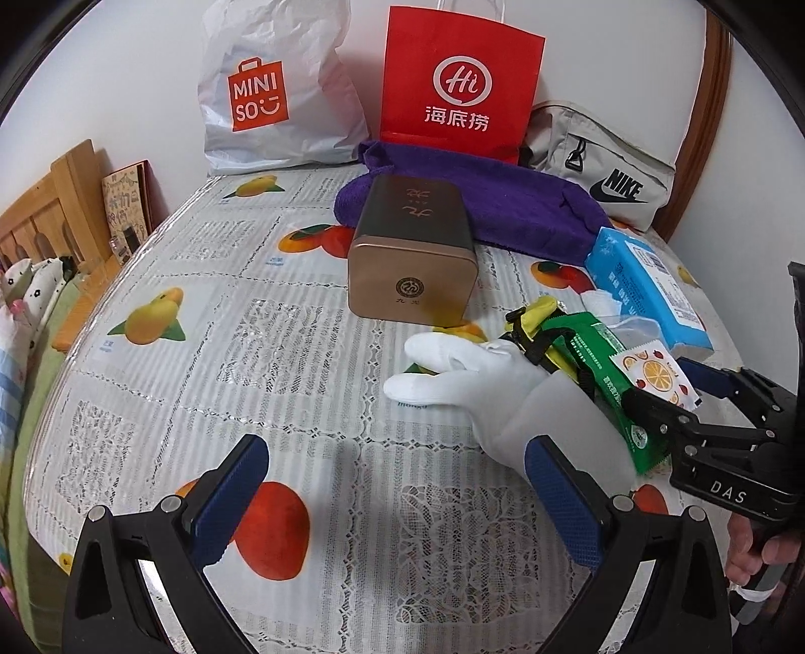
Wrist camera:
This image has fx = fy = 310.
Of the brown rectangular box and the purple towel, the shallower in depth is the brown rectangular box.
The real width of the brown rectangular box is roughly 2.9 inches.
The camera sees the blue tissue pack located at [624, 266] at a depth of 9.0 inches.
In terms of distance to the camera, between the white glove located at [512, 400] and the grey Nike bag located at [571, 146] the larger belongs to the grey Nike bag.
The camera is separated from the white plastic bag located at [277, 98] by 10.6 inches.
